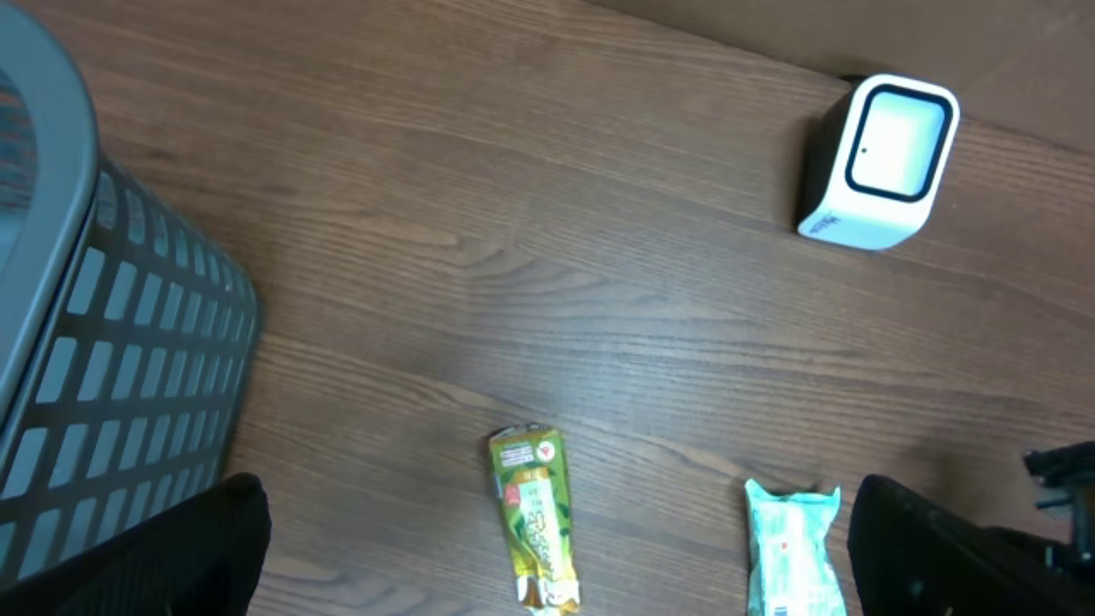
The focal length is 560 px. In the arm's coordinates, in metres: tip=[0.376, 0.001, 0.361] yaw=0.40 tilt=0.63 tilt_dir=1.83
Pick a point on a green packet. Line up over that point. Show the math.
Green packet: pixel (526, 445)
Where the gripper would land: (500, 426)
Offset right in the image ≈ 0.020 m
Offset up in the image ≈ -0.013 m
Image right, in the arm's axes = (cos(yaw), sin(yaw)) = (cos(0.40), sin(0.40)) = (0.921, 0.389)
Image up, in the arm's axes = (-sin(yaw), cos(yaw)) = (-0.389, 0.921)
Move = offset right × image right + offset up × image up = 0.020 × (0.921, 0.389) + (-0.013) × (-0.389, 0.921) = (0.023, -0.004) m
Target = tip + move = (0.376, 0.001) + (0.023, -0.004) = (0.399, -0.003) m
Distance to move = √(0.023² + (-0.004)²) = 0.023 m
Already lined up (within 0.02 m)? 0.023 ≥ 0.02, so no
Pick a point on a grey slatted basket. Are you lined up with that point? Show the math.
Grey slatted basket: pixel (130, 317)
Where the gripper would land: (500, 426)
Offset right in the image ≈ -0.176 m
Offset up in the image ≈ 0.055 m
Image right, in the arm's axes = (cos(yaw), sin(yaw)) = (cos(0.40), sin(0.40)) = (0.921, 0.389)
Image up, in the arm's axes = (-sin(yaw), cos(yaw)) = (-0.389, 0.921)
Move = offset right × image right + offset up × image up = -0.176 × (0.921, 0.389) + 0.055 × (-0.389, 0.921) = (-0.183, -0.018) m
Target = tip + move = (0.376, 0.001) + (-0.183, -0.018) = (0.193, -0.017) m
Distance to move = √((-0.183)² + (-0.018)²) = 0.184 m
Lined up (within 0.02 m)? 0.184 ≥ 0.02, so no
